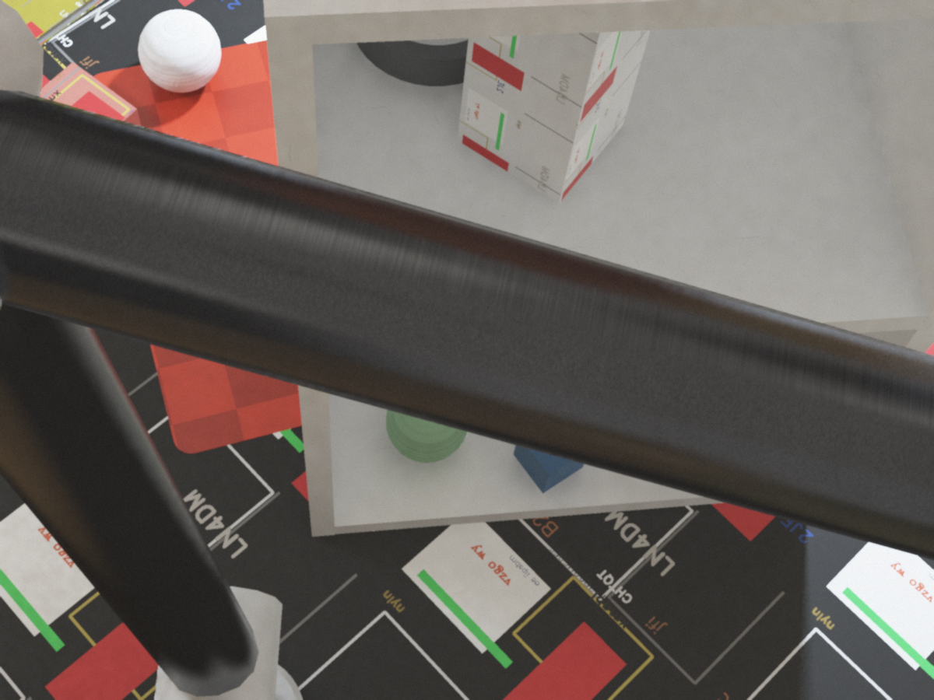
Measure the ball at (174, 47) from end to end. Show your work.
Actual size ≈ 6.3 cm
Opposite edges: (146, 25), (212, 76)
Size in pixels = √((212 - 146)² + (76 - 25)²) = 83 px
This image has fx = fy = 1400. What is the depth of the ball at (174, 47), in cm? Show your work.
Depth = focal length · actual size / size in pixels = 1400 · 6.3 / 83 = 106.3 cm
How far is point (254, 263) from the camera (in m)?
0.307
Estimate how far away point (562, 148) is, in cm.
72.4
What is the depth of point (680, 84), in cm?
80.9
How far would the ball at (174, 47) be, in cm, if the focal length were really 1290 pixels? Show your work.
Depth = focal length · actual size / size in pixels = 1290 · 6.3 / 83 = 97.9 cm
